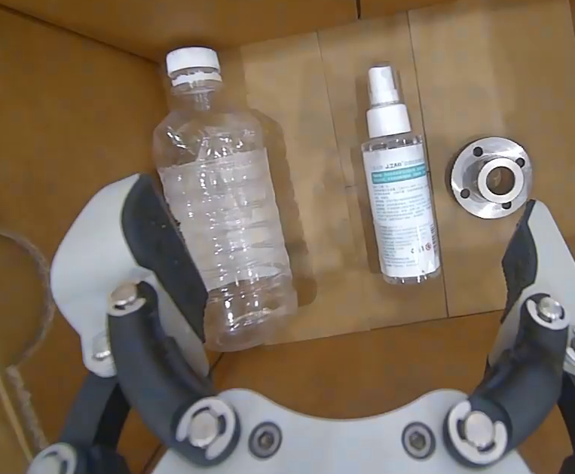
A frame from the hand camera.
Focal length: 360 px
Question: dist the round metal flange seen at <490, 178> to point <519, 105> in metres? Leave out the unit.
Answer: 0.055

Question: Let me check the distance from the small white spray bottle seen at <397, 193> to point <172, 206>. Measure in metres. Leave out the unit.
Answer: 0.136

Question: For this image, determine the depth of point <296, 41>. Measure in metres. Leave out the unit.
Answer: 0.234

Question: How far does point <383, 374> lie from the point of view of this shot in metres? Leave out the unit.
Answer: 0.229

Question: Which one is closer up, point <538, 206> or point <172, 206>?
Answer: point <538, 206>

